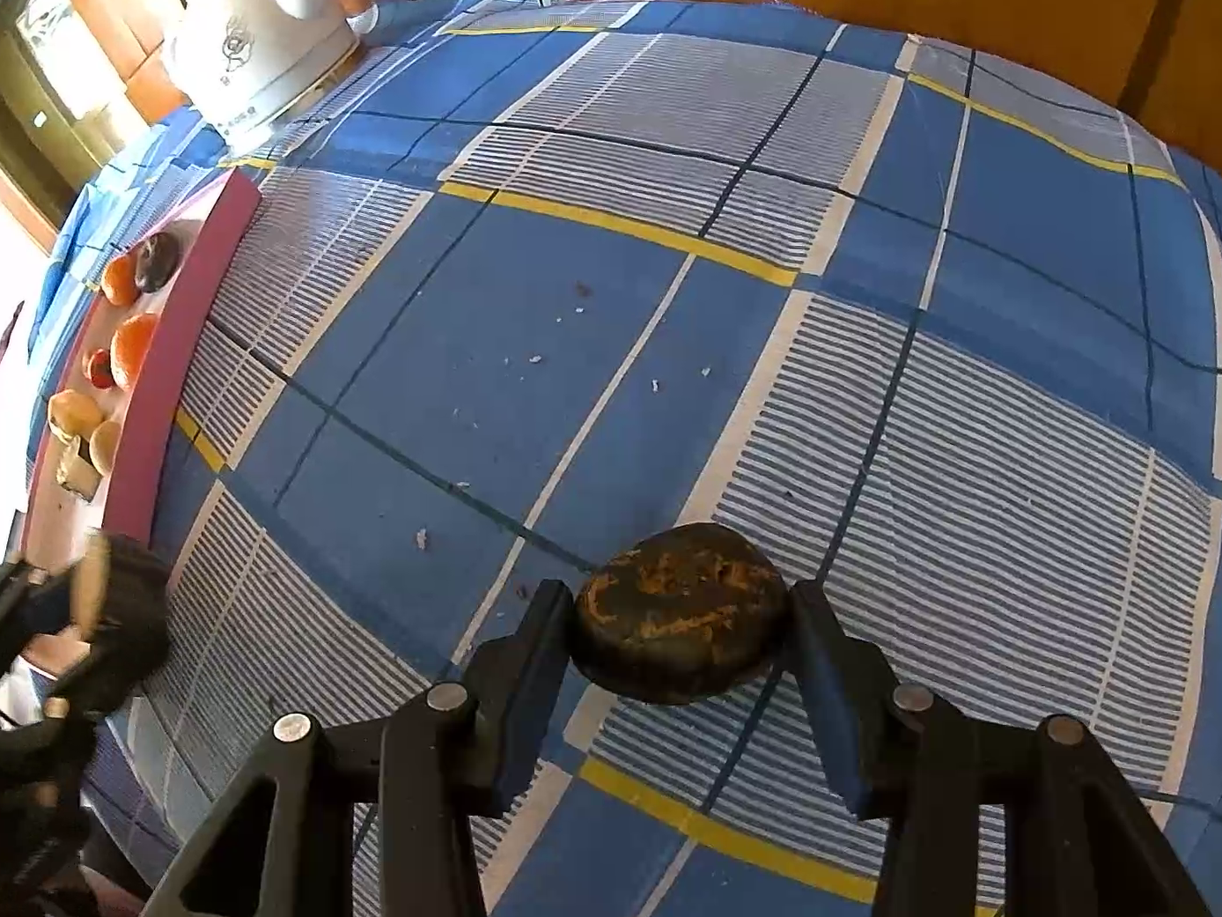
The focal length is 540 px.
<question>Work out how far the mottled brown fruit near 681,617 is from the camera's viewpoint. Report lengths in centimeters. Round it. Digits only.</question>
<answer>10</answer>
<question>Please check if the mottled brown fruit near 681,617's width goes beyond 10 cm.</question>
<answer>Nope</answer>
